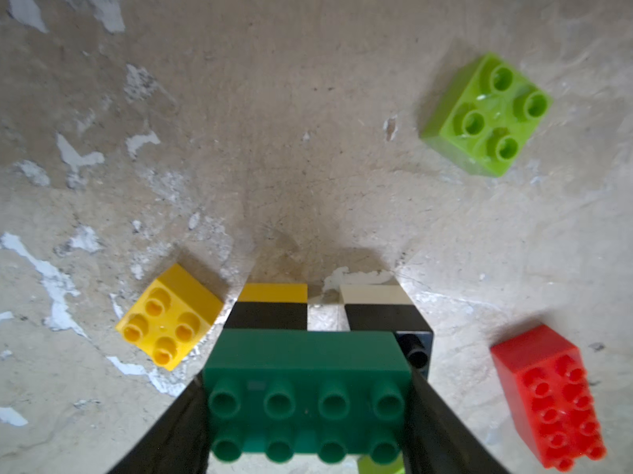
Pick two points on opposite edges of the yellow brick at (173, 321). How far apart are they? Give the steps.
Real size ≈ 3.1 cm
Opposite edges: (142, 294), (197, 341)
Size in pixels = √((197 - 142)² + (341 - 294)²) = 72 px
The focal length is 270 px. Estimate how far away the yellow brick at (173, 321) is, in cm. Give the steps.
Distance from the camera = focal length · real size / size in pixels = 270 · 3.1 / 72 = 11.6 cm
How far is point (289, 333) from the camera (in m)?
0.095
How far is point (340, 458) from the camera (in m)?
0.080
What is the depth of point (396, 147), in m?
0.122
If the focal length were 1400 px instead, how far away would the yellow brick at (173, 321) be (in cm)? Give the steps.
Distance from the camera = focal length · real size / size in pixels = 1400 · 3.1 / 72 = 60.3 cm
